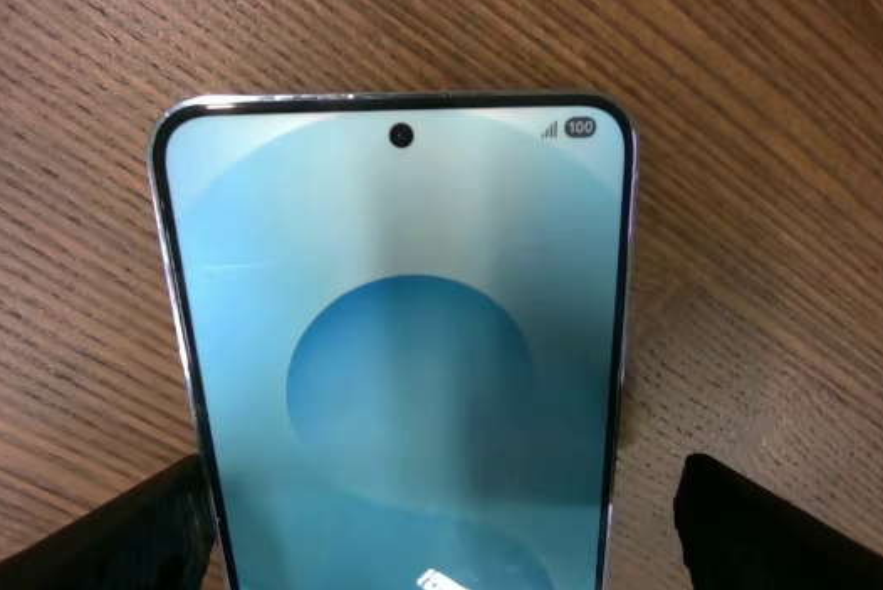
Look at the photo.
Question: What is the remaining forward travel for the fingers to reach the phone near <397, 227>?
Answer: 0.4 in

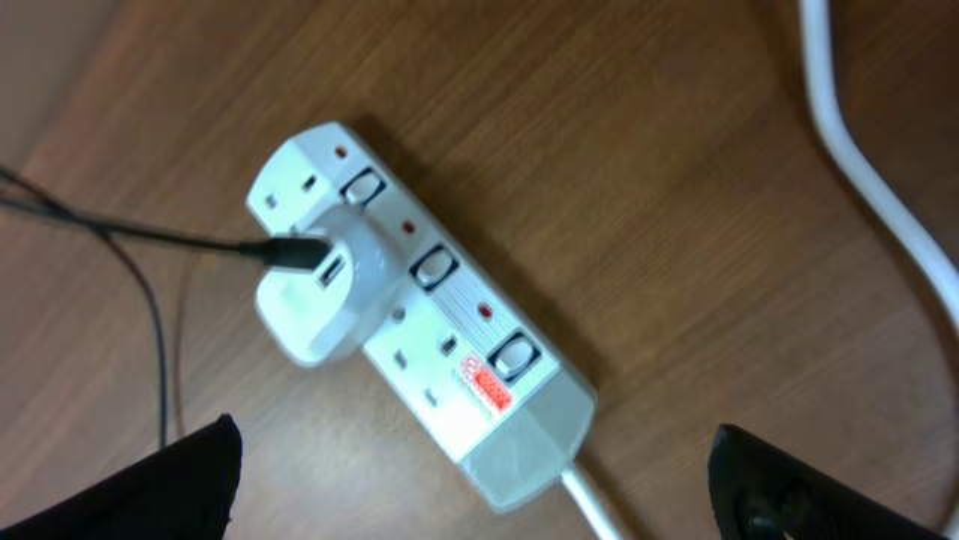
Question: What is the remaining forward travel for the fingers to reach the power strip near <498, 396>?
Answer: 3.8 in

